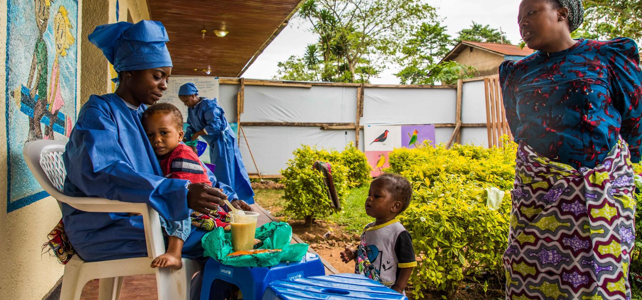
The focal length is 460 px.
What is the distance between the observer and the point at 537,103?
2.00 meters

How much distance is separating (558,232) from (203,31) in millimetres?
8411

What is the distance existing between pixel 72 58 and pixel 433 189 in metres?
2.76

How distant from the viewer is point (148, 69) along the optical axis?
6.68 feet

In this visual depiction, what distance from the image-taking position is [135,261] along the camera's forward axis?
1864mm

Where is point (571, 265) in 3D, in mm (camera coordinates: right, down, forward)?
(1001, 464, 1878)

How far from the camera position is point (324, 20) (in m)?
25.0

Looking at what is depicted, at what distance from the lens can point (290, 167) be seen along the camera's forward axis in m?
6.65

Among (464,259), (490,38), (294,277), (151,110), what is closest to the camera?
(294,277)

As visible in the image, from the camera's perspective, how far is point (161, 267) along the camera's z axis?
1.80 m

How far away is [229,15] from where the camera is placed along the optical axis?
8.00 meters

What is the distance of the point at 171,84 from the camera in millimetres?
10250

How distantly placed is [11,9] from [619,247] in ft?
8.92

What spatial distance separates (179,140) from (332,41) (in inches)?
918

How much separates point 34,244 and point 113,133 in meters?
1.13

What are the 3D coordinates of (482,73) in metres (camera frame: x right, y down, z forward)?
(8.68, -4.11, 24.94)

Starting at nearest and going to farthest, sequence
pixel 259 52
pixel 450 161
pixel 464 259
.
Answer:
pixel 464 259, pixel 450 161, pixel 259 52

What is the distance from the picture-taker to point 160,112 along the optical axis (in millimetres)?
2112

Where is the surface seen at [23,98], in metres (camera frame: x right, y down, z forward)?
(-1.43, -0.25, 2.20)

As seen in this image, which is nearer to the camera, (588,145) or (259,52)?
(588,145)

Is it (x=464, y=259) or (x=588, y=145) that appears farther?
(x=464, y=259)

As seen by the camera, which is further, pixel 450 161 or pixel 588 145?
pixel 450 161

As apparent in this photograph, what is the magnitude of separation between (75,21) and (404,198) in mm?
2508
